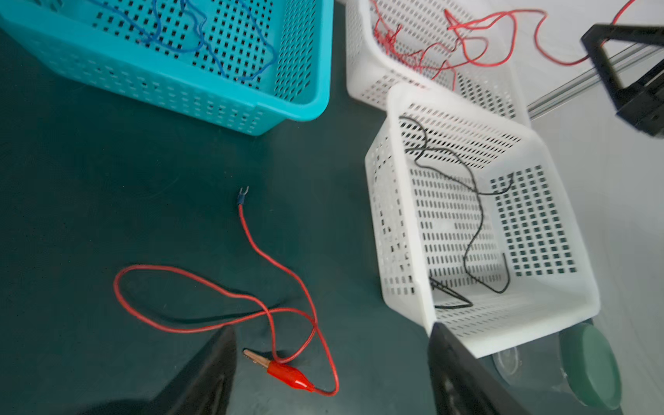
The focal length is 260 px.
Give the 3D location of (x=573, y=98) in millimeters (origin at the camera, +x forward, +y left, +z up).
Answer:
(671, -628, 266)

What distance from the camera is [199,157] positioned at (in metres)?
0.27

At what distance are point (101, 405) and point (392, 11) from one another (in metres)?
0.62

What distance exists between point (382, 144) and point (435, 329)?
0.24 m

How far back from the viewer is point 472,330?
25.9cm

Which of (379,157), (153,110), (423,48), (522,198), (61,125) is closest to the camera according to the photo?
(61,125)

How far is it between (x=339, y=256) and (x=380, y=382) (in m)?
0.13

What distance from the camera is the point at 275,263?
27.5cm

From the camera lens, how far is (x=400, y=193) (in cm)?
24.3

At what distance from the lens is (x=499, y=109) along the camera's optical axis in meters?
0.48

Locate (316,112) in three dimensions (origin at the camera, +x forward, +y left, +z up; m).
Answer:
(0.222, 0.014, 0.077)

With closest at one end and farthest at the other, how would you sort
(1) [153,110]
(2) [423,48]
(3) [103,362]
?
(3) [103,362], (1) [153,110], (2) [423,48]

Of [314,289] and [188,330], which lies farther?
[314,289]

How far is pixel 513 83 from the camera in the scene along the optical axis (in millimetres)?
466

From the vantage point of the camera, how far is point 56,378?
184mm

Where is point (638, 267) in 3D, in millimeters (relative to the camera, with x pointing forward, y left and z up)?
(545, -627, -114)

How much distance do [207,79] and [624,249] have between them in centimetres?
82.4

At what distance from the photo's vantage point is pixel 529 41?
1.827 feet

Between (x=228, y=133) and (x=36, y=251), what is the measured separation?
176mm

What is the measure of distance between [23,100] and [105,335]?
0.19m

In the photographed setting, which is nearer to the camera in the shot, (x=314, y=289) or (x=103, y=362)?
(x=103, y=362)

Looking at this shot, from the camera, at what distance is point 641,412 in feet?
1.72
